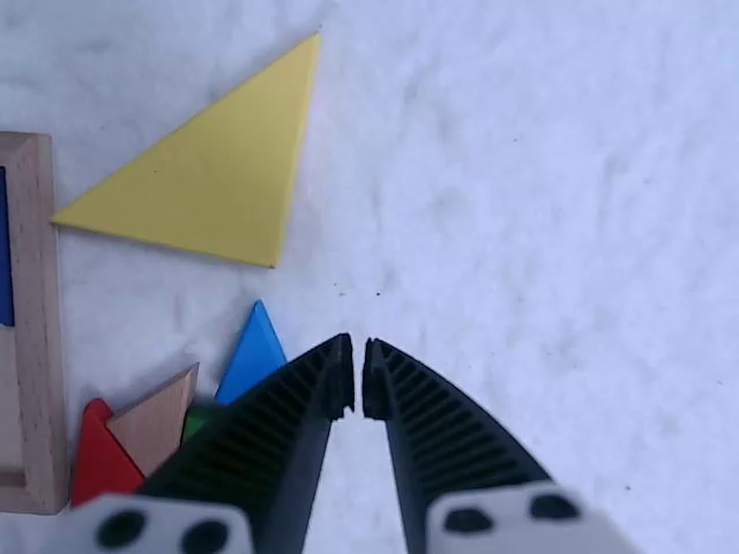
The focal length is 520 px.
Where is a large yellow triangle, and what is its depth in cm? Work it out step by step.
Pixel: (206, 191)
Opposite edges: (183, 125), (277, 260)
Span in the image = sqrt((277 - 183)**2 + (260 - 125)**2) = 165 px
Actual span ~ 4.7 cm
Depth = focal length * actual span / span in the image = 520 * 4.7 / 165 = 14.8 cm
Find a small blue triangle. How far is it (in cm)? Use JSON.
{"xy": [258, 357], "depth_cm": 16.7}
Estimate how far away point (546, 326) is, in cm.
16.9
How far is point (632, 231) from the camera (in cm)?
16.3
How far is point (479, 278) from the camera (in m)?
0.166
